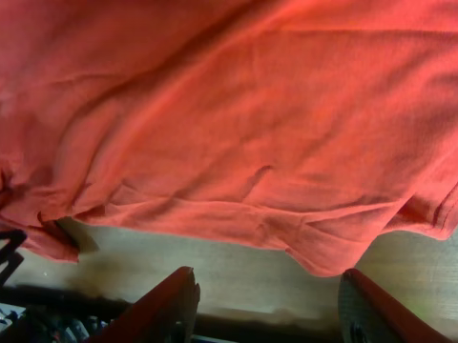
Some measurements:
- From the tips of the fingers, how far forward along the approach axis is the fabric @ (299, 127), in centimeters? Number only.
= 12.9
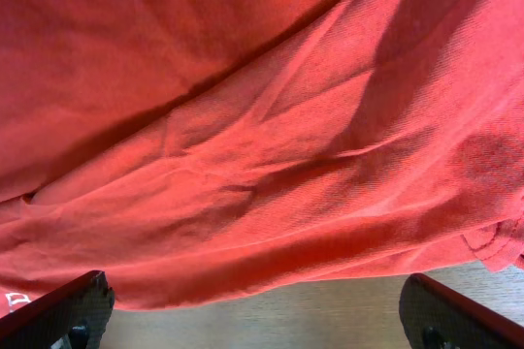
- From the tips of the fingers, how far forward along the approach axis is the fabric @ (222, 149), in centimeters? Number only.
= 9.1
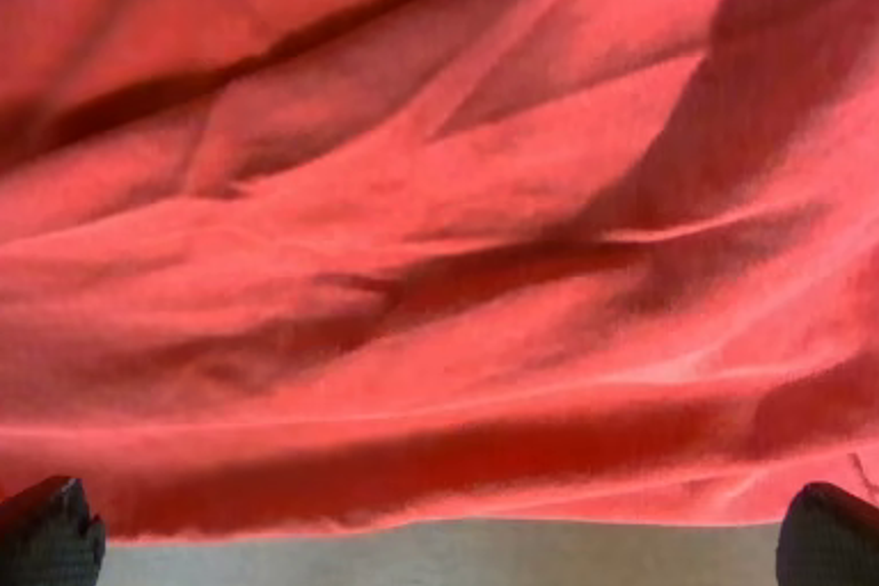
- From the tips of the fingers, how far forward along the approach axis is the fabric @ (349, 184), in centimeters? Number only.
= 8.9
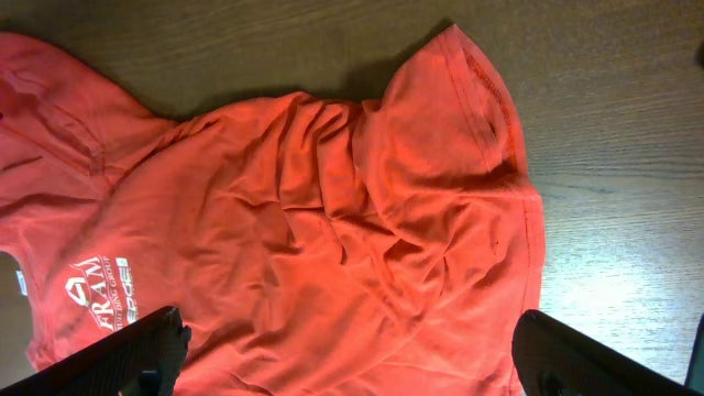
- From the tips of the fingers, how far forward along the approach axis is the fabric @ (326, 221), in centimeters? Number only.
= 20.4
